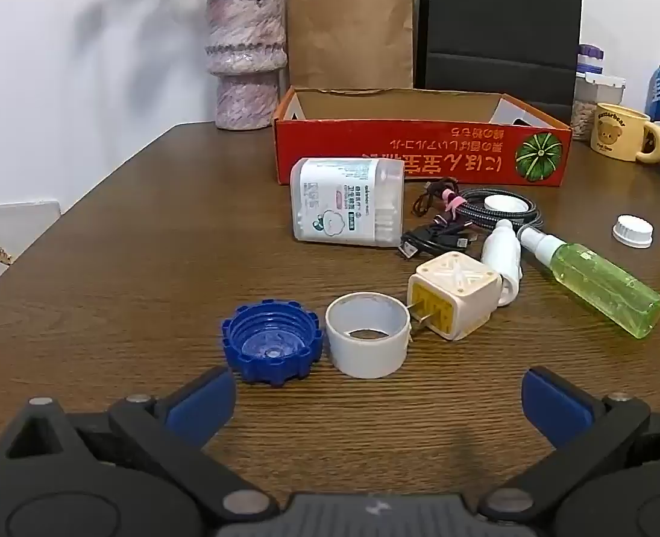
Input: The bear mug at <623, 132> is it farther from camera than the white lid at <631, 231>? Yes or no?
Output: yes
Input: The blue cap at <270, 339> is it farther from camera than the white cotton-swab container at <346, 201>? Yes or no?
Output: no
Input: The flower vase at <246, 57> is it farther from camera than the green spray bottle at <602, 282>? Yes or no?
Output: yes
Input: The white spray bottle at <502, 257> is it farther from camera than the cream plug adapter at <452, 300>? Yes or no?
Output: yes
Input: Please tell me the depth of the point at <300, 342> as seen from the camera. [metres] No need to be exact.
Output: 0.24 metres
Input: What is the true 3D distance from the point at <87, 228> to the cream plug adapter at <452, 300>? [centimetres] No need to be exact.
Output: 35 centimetres
